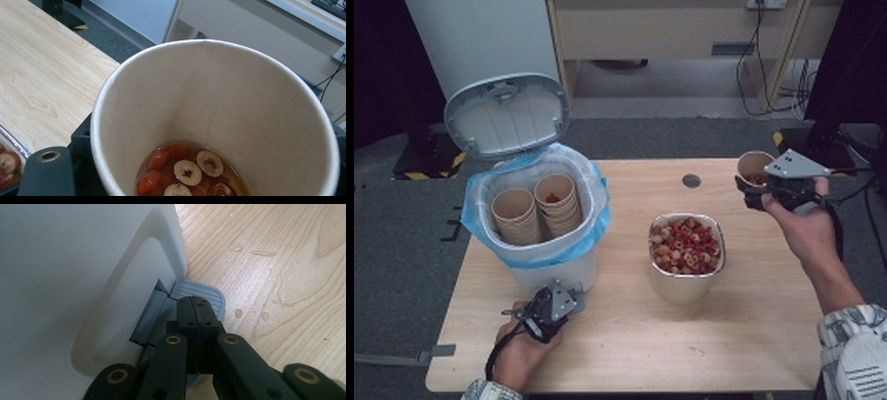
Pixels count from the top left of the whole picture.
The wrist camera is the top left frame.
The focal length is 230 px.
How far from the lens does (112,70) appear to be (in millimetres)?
478

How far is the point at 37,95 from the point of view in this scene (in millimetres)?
374

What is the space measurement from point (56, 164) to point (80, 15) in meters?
1.92

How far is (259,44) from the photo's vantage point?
4.301 feet

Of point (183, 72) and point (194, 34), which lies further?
point (194, 34)

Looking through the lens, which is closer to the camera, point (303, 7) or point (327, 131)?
point (327, 131)

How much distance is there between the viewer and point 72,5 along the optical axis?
1.79m

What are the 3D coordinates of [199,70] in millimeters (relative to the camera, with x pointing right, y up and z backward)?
(12, 13, -106)

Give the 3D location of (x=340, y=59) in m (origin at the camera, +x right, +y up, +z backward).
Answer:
(0.828, 0.193, -1.110)

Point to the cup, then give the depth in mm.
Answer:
(210, 126), 129 mm

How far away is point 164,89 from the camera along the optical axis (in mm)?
104

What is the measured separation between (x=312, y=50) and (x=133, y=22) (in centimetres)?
117.2

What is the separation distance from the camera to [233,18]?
4.346 feet

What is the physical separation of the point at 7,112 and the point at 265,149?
14.36 inches

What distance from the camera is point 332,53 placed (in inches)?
44.59

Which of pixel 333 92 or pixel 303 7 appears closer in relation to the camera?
pixel 303 7

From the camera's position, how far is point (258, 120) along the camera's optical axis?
10.0 centimetres

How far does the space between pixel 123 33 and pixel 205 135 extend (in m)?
1.72
